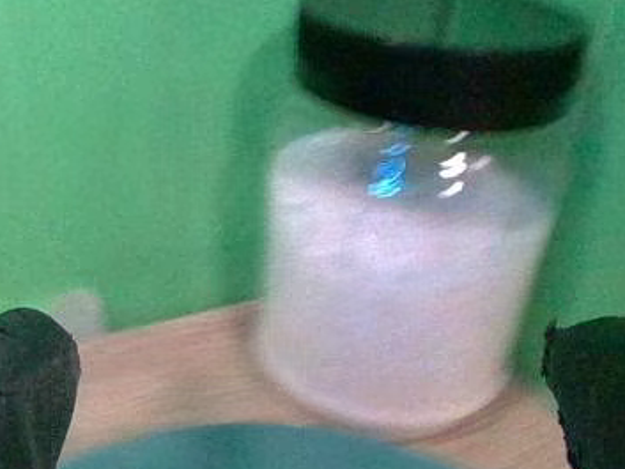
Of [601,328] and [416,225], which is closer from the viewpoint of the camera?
[601,328]

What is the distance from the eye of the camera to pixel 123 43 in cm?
25.7

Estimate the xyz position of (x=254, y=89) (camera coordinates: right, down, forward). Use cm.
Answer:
(-2.4, -5.7, 28.6)

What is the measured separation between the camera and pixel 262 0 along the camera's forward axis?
0.894ft

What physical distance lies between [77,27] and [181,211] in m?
0.083

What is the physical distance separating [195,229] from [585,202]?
0.496 feet

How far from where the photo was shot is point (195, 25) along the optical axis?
0.265 meters

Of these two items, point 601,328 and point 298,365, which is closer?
point 601,328

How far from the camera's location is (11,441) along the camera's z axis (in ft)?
0.236

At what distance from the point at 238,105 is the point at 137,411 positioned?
12.6cm

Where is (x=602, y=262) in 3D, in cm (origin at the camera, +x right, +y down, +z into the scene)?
(9.9, 1.0, 25.2)

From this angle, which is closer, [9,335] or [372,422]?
[9,335]

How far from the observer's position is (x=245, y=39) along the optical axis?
10.88 inches

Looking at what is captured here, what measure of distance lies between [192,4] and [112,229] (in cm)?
9.2

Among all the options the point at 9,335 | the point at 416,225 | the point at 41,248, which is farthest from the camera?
the point at 41,248

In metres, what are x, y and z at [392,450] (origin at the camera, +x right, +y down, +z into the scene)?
(0.026, 0.073, 0.237)

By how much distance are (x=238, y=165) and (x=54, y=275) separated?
0.287ft

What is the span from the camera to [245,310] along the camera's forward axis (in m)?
0.322

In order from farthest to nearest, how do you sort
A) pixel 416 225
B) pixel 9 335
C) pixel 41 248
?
1. pixel 41 248
2. pixel 416 225
3. pixel 9 335

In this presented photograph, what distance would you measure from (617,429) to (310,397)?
173 mm

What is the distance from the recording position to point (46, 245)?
10.90 inches

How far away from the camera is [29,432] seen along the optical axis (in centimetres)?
7.6

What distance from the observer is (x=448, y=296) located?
0.232m
